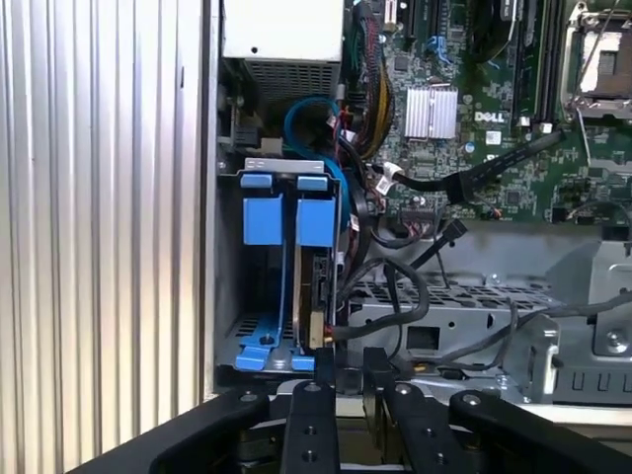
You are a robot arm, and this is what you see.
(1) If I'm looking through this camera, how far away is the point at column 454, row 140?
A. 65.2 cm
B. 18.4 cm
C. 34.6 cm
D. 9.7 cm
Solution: C
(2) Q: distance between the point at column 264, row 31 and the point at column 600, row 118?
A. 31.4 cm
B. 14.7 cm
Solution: A
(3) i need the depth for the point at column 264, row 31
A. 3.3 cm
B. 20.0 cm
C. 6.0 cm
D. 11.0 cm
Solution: B
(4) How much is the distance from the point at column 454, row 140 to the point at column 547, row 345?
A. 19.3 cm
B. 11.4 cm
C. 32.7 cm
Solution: A
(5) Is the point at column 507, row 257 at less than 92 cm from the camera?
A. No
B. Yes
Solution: B
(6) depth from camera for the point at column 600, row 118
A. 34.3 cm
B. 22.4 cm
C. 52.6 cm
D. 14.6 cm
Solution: A
